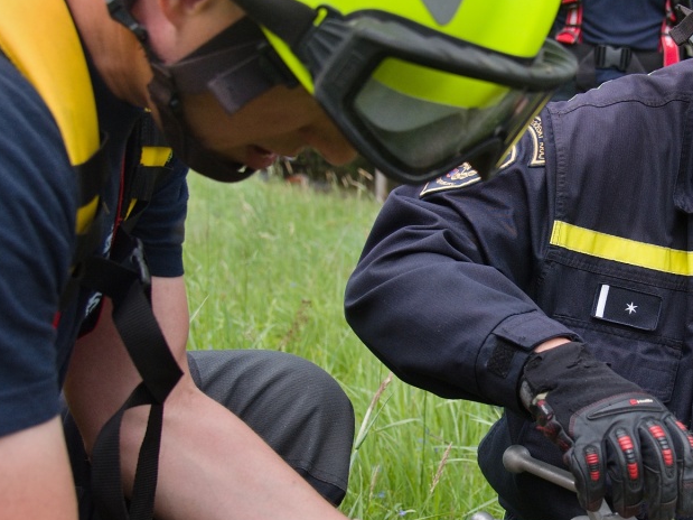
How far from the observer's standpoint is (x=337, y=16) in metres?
1.46

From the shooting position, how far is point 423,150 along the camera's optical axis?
5.09ft

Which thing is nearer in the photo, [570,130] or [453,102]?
[453,102]

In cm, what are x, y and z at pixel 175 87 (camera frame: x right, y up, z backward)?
(-21, 22, -154)

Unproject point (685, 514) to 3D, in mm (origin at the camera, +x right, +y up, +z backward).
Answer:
(566, -428, -1896)

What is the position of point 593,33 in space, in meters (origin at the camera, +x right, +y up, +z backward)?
(1.20, 1.10, -5.56)

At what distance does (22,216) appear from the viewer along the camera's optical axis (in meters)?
1.35

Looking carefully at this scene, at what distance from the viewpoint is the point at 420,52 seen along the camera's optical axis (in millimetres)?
1441

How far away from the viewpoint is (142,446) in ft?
6.48

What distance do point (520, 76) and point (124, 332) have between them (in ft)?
2.50

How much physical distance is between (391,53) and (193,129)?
310mm

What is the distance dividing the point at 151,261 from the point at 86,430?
13.3 inches

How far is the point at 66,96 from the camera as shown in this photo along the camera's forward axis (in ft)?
4.88

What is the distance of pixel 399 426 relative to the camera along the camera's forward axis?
11.5 ft

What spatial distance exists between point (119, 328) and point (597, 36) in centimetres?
417

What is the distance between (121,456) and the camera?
2.26m

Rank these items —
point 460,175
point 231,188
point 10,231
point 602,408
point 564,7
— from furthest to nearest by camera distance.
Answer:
1. point 231,188
2. point 564,7
3. point 460,175
4. point 602,408
5. point 10,231

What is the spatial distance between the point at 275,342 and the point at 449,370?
2.32m

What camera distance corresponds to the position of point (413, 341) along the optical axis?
2.34 meters

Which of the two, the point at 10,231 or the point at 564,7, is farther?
the point at 564,7

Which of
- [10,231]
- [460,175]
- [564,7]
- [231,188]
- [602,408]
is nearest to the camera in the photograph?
[10,231]

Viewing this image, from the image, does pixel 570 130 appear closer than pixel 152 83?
No

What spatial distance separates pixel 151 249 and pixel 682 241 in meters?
1.13
